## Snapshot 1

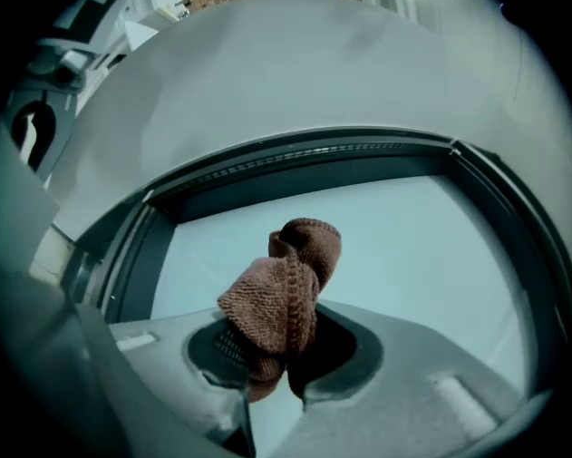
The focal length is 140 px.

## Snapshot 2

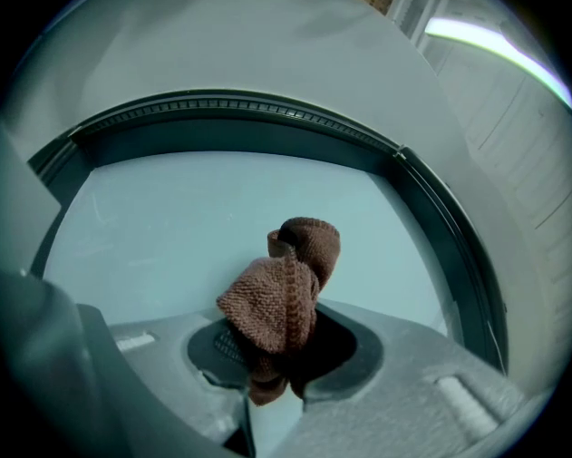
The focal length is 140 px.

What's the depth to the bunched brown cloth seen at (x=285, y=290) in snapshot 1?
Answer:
Its depth is about 6.2 cm.
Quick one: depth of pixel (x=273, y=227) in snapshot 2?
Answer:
It's roughly 15.2 cm from the lens.
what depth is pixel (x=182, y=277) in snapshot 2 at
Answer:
Maybe 10.0 cm.
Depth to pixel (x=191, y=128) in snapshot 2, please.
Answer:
About 16.0 cm.
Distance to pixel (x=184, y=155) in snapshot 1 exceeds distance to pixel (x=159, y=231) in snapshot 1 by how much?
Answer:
3.3 cm farther.
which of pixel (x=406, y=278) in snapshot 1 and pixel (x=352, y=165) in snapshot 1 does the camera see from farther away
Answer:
Pixel (x=352, y=165) in snapshot 1 is more distant.
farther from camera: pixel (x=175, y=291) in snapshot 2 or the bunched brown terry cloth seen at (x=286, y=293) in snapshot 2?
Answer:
That's pixel (x=175, y=291) in snapshot 2.
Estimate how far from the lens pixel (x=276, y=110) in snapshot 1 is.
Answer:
Its depth is about 21.7 cm.
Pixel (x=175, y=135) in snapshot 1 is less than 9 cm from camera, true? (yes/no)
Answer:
No.
